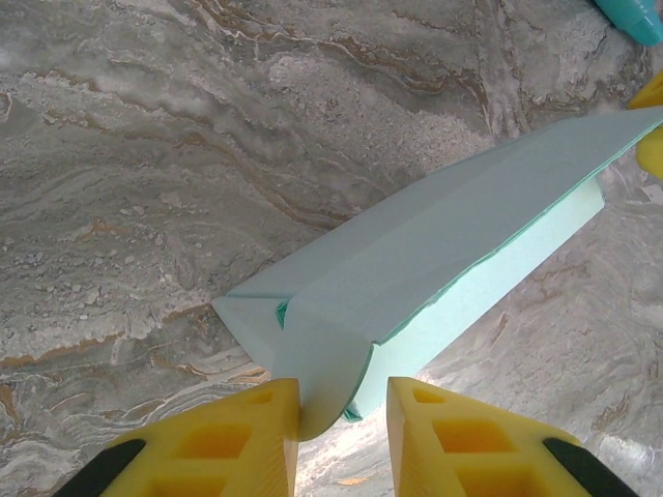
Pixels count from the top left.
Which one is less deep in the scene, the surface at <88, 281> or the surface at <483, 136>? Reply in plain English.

Depth-wise, of the surface at <88, 281> and the surface at <483, 136>, the nearer is the surface at <88, 281>.

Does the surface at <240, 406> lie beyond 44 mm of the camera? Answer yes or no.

Yes.

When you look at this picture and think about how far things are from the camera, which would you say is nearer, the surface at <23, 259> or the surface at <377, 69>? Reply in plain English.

Of the surface at <377, 69> and the surface at <23, 259>, the one nearer the lens is the surface at <23, 259>.

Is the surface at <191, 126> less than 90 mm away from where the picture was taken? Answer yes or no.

No.

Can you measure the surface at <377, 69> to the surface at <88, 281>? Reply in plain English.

The estimated distance from the surface at <88, 281> to the surface at <377, 69> is 207 mm.

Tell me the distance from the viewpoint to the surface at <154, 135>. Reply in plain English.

The range from the camera to the surface at <154, 135> is 201 mm.

